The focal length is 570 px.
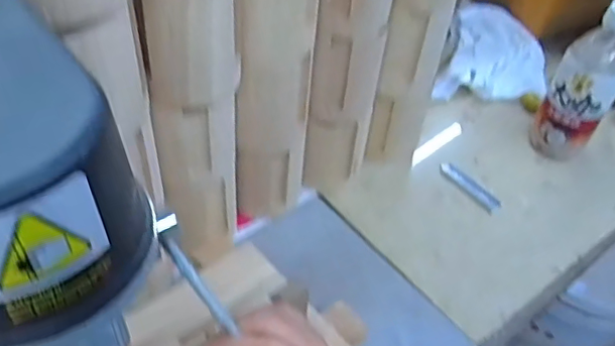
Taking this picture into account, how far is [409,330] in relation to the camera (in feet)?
1.722

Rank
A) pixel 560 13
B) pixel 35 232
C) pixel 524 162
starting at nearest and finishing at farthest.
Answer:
pixel 35 232
pixel 524 162
pixel 560 13

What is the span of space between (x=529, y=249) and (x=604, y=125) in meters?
0.236

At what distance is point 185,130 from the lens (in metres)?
0.451

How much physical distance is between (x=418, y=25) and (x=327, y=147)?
145mm

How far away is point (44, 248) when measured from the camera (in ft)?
0.559

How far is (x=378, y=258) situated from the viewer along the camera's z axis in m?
0.581

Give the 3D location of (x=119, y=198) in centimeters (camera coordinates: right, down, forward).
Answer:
(-6.4, 0.9, 19.7)

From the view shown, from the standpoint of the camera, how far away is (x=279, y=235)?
1.940ft

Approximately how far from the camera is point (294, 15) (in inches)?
17.65

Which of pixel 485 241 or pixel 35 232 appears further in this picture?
pixel 485 241

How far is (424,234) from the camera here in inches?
23.89

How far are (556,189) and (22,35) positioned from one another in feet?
1.950

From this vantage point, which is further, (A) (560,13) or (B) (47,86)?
(A) (560,13)

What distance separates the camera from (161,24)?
379 mm

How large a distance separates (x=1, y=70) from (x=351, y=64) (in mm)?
366

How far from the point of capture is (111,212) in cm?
19.1

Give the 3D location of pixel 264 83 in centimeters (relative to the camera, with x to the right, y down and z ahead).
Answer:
(-3.5, -7.2, 47.6)

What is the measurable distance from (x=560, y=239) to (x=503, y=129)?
16.8 cm

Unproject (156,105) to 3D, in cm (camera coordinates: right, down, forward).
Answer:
(-11.0, -4.9, 42.6)

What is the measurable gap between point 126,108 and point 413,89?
1.043 feet

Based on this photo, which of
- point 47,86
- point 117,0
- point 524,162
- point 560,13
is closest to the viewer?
point 47,86
